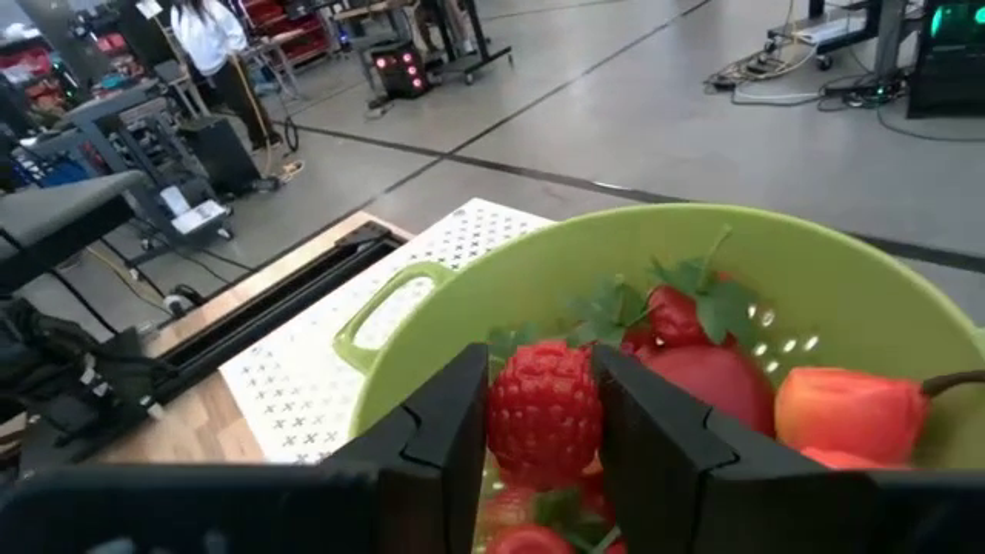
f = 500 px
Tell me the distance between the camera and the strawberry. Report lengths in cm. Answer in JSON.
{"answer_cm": 9.1}
